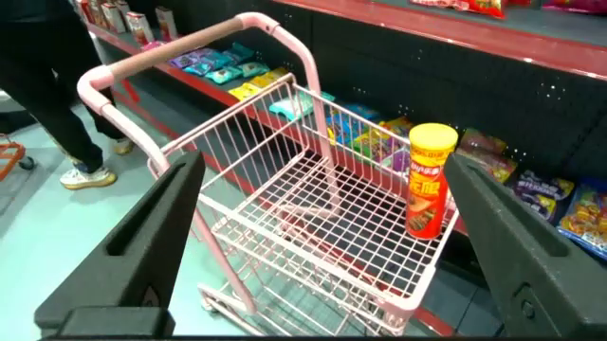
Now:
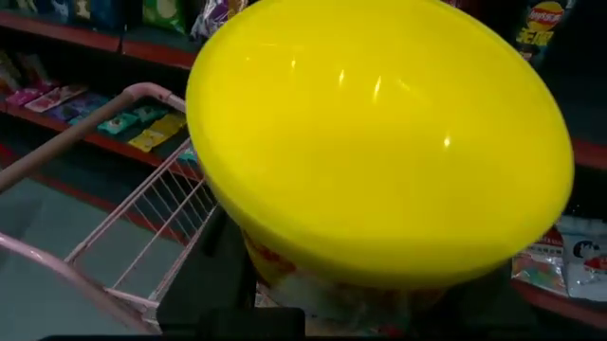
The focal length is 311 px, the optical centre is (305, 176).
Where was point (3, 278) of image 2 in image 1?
[113, 199]
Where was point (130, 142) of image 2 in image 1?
[230, 92]
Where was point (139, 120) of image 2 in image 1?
[242, 75]
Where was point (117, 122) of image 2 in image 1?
[222, 73]
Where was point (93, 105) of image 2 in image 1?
[205, 57]
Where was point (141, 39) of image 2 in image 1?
out of view
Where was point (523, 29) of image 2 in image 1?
out of view
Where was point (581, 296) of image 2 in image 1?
out of view
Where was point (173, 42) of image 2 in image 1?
out of view
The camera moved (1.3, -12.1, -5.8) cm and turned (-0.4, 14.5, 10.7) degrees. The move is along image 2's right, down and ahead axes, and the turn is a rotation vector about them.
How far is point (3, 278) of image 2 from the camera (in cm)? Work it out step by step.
Same point in image 1: (113, 199)
Lens distortion: small
Without the rotation = (113, 199) rotated by (0.4, -14.5, -10.7) degrees = (-8, 253)
Disparity in y = 253 - 278 = -25 px
Pixels from centre = 253 - 176 = 77 px
Depth = (focal length × move down - pixels from centre × move ahead) / disparity = (311 × (-12.1) - 77 × (-5.8)) / (-25) = (-3763.1 - (-446.6)) / (-25) = -3316.5 / (-25) = 132.7 cm
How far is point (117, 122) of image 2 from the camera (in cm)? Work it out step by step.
Same point in image 1: (222, 73)
Lens distortion: small
Without the rotation = (222, 73) rotated by (0.4, -14.5, -10.7) degrees = (108, 85)
Disparity in y = 85 - 122 = -37 px
Pixels from centre = 85 - 176 = -91 px
Depth = (focal length × move down - pixels from centre × move ahead) / disparity = (311 × (-12.1) - (-91) × (-5.8)) / (-37) = (-3763.1 - 527.8) / (-37) = -4290.9 / (-37) = 116.0 cm
